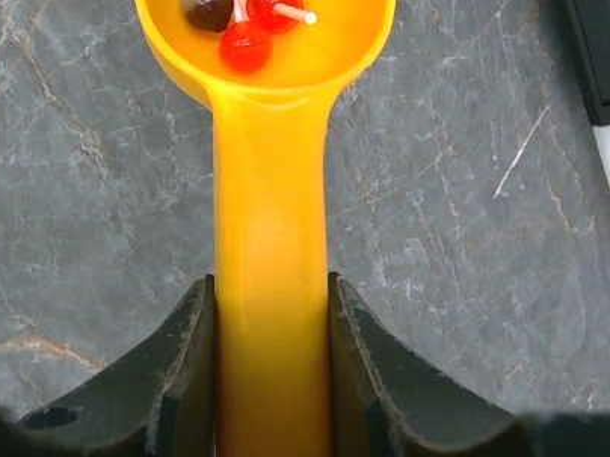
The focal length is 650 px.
Which one is closer up, the spot at (500, 344) or the spot at (450, 417)? Format: JSON Answer: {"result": "spot at (450, 417)"}
Straight-line distance, the spot at (526, 297) to the spot at (180, 385)? Answer in inches. Format: JSON Answer: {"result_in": 17.1}
So is the spot at (526, 297) further from the camera than 10 inches, would you say? Format: JSON Answer: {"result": true}
Less than 8 inches between the lens and the spot at (180, 385)? Format: JSON Answer: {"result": true}
